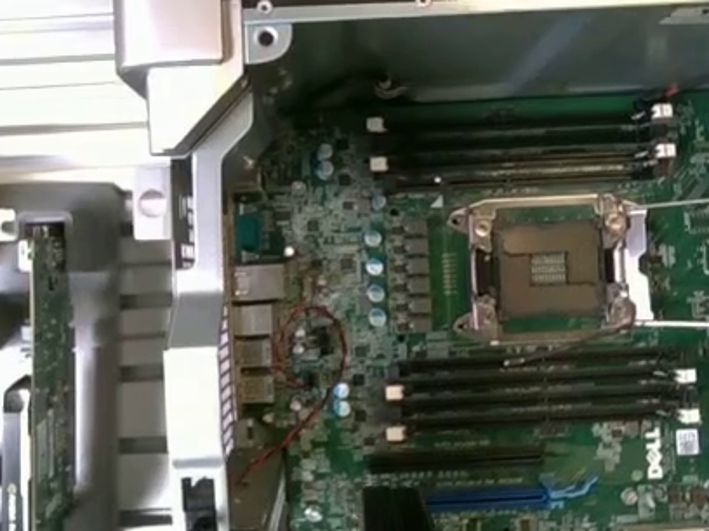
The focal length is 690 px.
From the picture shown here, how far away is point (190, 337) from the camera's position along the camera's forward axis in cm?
21.0

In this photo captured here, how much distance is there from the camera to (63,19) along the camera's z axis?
380mm

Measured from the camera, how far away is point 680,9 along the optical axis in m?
0.223

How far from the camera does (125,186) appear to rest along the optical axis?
0.379m

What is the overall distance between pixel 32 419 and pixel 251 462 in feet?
0.330

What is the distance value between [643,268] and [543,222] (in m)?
0.056

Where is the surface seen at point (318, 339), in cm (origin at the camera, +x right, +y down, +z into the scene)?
(-1.9, 3.8, 35.6)

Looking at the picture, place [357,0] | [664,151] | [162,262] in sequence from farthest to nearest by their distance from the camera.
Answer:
[162,262]
[664,151]
[357,0]

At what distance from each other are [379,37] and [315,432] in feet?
0.684

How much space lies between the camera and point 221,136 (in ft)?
0.738

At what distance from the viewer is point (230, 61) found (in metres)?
0.212

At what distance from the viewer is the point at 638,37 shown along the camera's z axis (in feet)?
0.854

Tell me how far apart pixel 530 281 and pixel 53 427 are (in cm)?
24.8

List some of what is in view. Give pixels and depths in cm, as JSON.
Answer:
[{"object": "processor socket", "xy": [546, 273], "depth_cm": 36.3}, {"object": "metal bracket", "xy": [16, 491], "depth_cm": 29.4}]

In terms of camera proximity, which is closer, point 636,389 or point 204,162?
point 204,162

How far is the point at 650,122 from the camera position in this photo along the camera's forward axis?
1.170 feet

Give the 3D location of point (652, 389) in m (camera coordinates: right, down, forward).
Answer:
(0.155, 0.065, 0.361)

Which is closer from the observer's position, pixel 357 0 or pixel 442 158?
pixel 357 0
